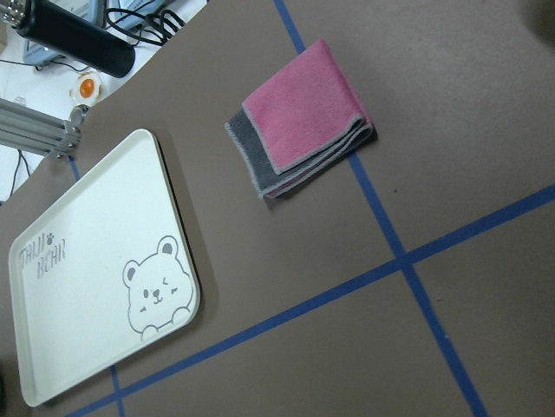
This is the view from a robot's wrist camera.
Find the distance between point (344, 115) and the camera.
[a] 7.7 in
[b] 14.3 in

b

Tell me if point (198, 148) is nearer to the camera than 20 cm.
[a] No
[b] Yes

a

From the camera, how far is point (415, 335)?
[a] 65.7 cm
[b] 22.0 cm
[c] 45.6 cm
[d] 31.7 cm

d

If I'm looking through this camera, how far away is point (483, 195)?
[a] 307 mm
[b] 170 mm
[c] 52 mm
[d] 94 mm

a

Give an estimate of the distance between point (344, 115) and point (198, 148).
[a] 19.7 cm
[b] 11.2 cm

a

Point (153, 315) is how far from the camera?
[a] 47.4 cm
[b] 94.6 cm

a

